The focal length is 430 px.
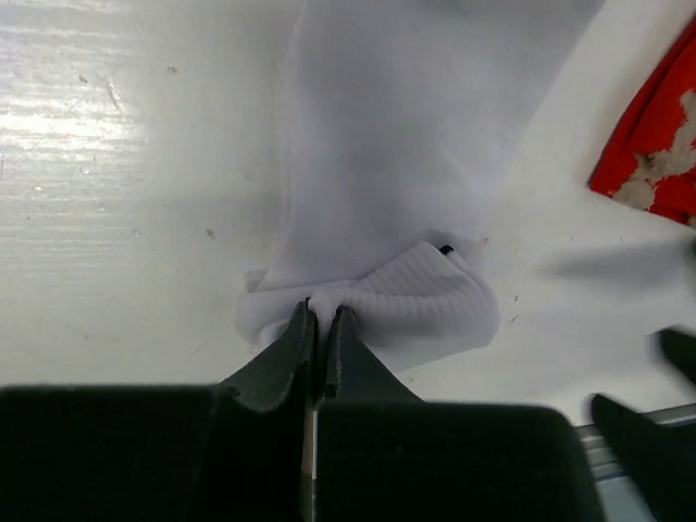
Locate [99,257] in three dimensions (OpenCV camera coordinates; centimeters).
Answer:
(-8.0, -0.2, 13.7)

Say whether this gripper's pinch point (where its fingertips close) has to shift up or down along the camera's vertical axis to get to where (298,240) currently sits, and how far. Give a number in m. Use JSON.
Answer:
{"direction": "up", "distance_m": 0.026}

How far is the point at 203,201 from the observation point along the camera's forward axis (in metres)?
0.14

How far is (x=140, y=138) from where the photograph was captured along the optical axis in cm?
12.0

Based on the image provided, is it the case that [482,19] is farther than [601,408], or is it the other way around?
[601,408]

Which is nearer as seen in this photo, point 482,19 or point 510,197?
point 482,19

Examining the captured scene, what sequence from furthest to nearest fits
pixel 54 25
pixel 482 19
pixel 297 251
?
pixel 297 251, pixel 482 19, pixel 54 25

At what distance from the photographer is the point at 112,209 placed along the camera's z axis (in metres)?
0.13

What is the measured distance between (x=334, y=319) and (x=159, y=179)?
0.222 feet

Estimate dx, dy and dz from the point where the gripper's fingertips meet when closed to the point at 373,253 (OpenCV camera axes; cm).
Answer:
(1.6, -2.1, 1.0)

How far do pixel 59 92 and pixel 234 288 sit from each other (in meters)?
0.08

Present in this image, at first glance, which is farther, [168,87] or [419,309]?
[419,309]

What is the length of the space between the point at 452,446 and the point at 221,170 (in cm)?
11.8

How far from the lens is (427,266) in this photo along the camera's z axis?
158 millimetres

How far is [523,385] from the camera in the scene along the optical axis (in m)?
0.25

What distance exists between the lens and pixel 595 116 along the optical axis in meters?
0.15

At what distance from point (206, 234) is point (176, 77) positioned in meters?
0.05

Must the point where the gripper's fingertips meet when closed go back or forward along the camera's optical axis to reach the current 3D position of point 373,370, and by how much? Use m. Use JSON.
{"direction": "back", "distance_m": 0.061}

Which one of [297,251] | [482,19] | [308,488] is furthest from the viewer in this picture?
[297,251]

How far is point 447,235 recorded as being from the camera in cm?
16.6

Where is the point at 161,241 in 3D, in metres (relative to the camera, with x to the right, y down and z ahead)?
(-0.061, -0.007, 0.140)

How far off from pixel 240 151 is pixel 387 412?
113 mm

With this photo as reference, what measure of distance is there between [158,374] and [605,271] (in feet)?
0.69

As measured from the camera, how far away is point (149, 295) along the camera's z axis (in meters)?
0.15

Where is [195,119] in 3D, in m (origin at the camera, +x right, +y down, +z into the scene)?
(-0.043, -0.041, 0.121)

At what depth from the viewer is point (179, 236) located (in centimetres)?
14.0

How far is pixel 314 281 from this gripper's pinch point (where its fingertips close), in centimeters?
1.6
